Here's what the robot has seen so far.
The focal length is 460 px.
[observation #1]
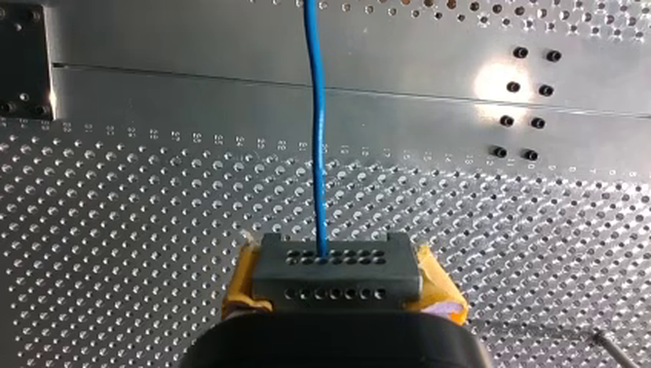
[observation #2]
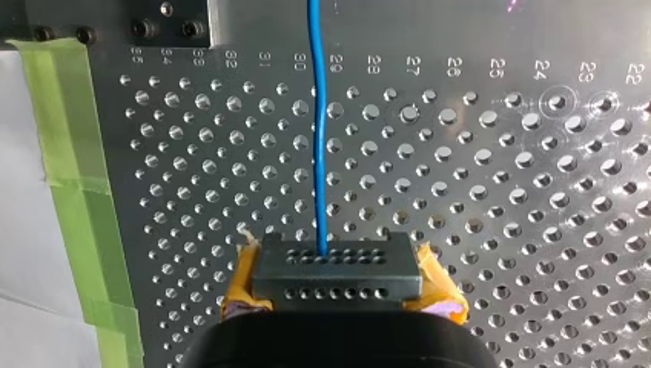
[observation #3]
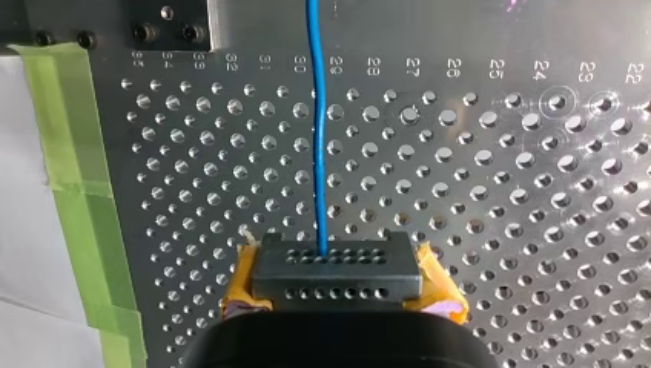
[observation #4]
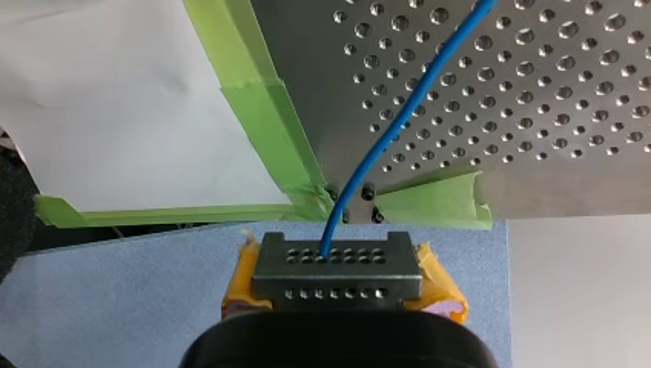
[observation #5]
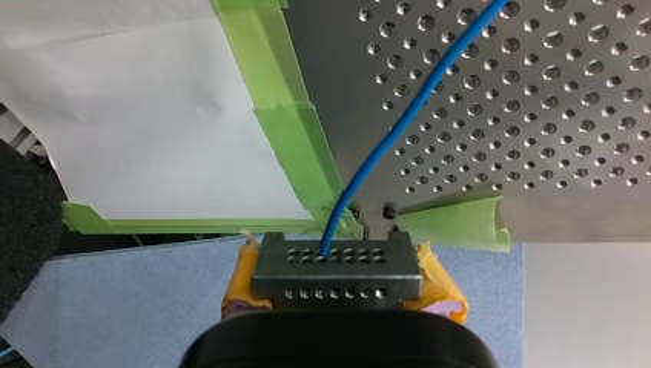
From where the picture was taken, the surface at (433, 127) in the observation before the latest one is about 30.0 cm away.
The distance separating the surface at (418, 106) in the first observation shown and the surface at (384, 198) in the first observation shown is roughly 9.4 cm.
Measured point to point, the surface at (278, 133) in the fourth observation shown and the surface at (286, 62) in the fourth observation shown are 6.3 cm apart.
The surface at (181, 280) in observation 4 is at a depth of 49.7 cm.
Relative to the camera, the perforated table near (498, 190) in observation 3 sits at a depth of 24.7 cm.
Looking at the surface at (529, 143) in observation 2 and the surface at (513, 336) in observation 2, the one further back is the surface at (513, 336) in observation 2.
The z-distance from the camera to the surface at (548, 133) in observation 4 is 28.9 cm.
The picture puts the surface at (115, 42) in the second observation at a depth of 27.2 cm.
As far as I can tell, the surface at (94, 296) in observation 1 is 48.7 cm from the camera.
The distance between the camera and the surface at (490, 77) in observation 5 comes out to 26.1 cm.
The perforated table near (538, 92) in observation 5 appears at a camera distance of 26.2 cm.
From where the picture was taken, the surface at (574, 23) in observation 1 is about 40.6 cm away.
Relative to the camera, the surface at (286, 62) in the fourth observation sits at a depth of 28.0 cm.
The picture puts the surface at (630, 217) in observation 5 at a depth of 32.5 cm.
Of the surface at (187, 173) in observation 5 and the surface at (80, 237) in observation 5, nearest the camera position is the surface at (187, 173) in observation 5.
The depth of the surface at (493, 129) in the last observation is 28.9 cm.
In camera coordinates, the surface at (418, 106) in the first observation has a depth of 42.8 cm.
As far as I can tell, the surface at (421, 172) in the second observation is 25.6 cm from the camera.
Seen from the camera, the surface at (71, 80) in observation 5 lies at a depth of 34.2 cm.
